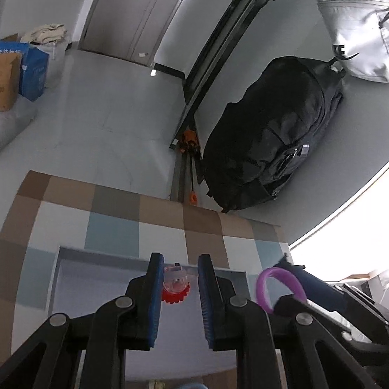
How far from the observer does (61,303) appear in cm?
15.5

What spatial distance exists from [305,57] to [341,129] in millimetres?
348

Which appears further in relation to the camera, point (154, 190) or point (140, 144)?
point (140, 144)

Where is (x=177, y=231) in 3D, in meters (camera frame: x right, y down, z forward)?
(-0.023, 0.049, 0.287)

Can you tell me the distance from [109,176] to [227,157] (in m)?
0.526

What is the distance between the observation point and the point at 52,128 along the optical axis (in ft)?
2.787

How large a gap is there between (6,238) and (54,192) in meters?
0.086

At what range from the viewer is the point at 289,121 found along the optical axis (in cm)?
40.3

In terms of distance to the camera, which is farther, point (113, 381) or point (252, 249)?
point (252, 249)

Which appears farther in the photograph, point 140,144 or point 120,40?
point 120,40

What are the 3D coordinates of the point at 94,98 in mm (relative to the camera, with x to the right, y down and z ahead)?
(-623, -624, 1181)

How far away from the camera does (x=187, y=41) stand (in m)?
1.870

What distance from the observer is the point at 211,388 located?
161mm

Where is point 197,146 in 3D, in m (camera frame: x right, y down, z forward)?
(0.015, -0.263, 1.158)

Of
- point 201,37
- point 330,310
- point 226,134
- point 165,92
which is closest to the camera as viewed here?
point 330,310

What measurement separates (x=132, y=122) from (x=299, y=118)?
101.2 cm

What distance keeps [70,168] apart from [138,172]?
0.986 feet

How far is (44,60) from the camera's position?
0.800 meters

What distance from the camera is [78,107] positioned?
1.046 metres

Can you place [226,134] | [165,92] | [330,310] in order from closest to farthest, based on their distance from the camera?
1. [330,310]
2. [226,134]
3. [165,92]

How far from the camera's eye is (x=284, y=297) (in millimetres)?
102

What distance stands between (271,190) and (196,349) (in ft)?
1.303

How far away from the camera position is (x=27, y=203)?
0.198 metres
